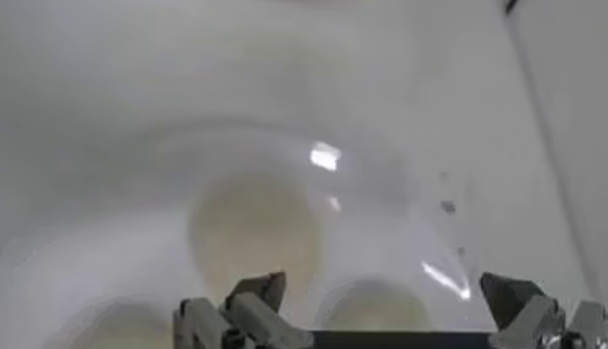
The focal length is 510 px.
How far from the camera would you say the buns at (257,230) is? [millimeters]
340 mm
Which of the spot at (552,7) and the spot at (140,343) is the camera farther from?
The spot at (552,7)
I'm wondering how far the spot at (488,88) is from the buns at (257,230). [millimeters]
262 mm
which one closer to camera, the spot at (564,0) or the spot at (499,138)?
The spot at (499,138)
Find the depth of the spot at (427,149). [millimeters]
413 mm
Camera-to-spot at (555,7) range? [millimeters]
522 mm
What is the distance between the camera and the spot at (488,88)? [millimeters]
461 mm
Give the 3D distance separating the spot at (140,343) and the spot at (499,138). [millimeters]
329 mm
